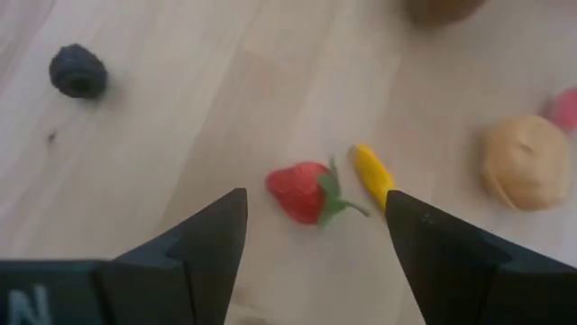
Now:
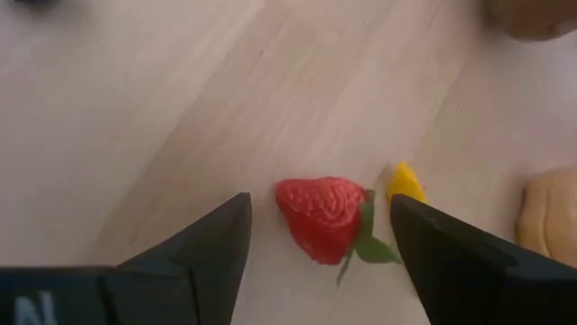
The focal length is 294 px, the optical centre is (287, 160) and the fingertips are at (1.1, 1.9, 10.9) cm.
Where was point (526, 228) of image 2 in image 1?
[488, 176]
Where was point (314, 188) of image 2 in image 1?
[291, 174]
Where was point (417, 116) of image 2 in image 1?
[370, 104]
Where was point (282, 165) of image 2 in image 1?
[272, 158]
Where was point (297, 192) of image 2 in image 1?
[280, 179]
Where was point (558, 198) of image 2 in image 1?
[503, 143]
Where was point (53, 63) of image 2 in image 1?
[110, 129]
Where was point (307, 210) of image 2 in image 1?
[288, 190]
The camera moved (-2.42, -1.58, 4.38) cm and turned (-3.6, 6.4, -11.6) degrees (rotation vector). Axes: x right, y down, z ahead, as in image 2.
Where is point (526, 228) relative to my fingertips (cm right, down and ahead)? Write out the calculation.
In image 1: (488, 176)
Lens distortion: small
Without the rotation = (488, 176) rotated by (3.6, -6.4, 11.6) degrees = (437, 191)
Parallax in x = 437 − 526 = -89 px
Pixels from centre = 437 − 287 = 150 px
Depth = (focal length × move right − pixels from centre × move ahead) ÷ parallax = (294 × (-2.42) − 150 × 4.38) ÷ (-89) = (-711.48 − 657) ÷ (-89) = -1368.48 ÷ (-89) = 15.4 cm
Right of the camera ≈ 12.7 cm
Down from the camera ≈ 3.6 cm
Offset = (right, down, depth) − fingertips = (12.7, 3.6, 15.4) − (1.1, 1.9, 10.9) = (11.6, 1.7, 4.5) cm
Would the fingertips close on that exact spot? no
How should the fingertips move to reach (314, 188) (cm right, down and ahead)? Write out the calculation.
In image 1: (291, 174)
Lens distortion: small
Without the rotation = (291, 174) rotated by (3.6, -6.4, 11.6) degrees = (257, 153)
Parallax in x = 257 − 314 = -57 px
Pixels from centre = 257 − 287 = -30 px
Depth = (focal length × move right − pixels from centre × move ahead) ÷ parallax = (294 × (-2.42) − (-30) × 4.38) ÷ (-57) = (-711.48 − (-131.4)) ÷ (-57) = -580.08 ÷ (-57) = 10.2 cm
Right of the camera = (x − centre x) × depth ÷ focal length = (314 − 287) × 10.2 ÷ 294 = 0.9 cm
Down from the camera = (y − centre y) × depth ÷ focal length = (188 − 160) × 10.2 ÷ 294 = 1.0 cm
Offset = (right, down, depth) − fingertips = (0.9, 1.0, 10.2) − (1.1, 1.9, 10.9) = (-0.2, -0.9, -0.7) cm
Would the fingertips close on that exact spot? maybe
